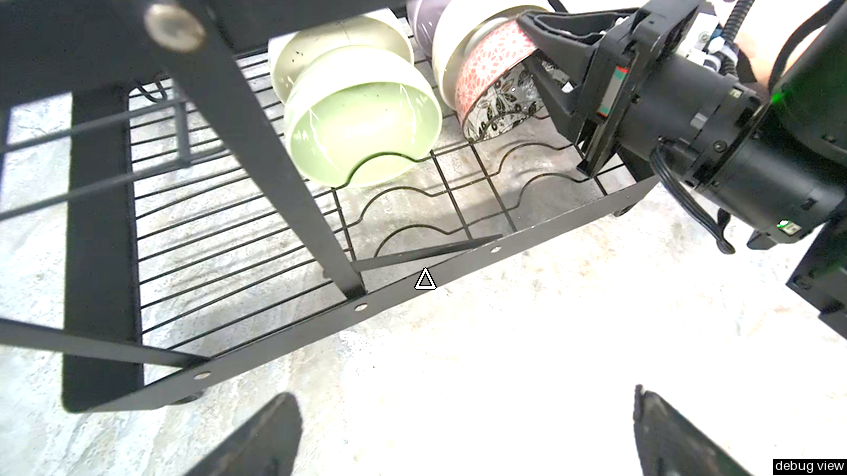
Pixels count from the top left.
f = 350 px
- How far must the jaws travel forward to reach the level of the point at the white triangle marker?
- 12.8cm.
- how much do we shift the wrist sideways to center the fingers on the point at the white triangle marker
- 3.0cm to the left.
